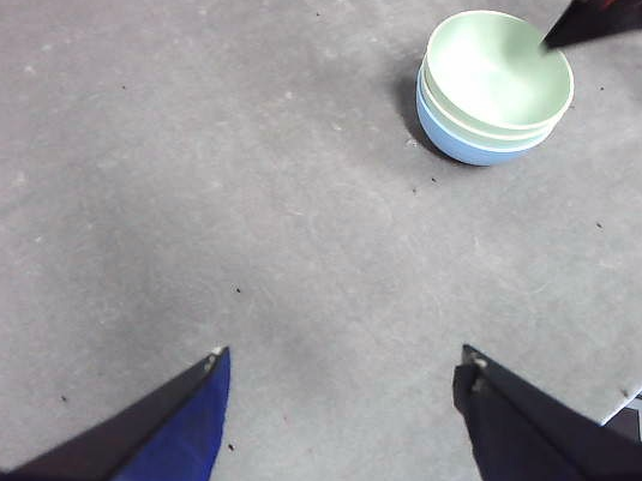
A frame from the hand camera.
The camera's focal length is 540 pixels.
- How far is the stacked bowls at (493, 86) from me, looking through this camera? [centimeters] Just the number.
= 54.4
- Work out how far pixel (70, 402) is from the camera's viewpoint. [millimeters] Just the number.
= 397
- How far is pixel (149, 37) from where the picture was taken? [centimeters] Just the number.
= 57.3
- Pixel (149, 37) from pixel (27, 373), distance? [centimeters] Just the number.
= 35.0
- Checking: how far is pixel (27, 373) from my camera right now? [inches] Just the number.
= 15.9
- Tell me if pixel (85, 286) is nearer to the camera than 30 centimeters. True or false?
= False
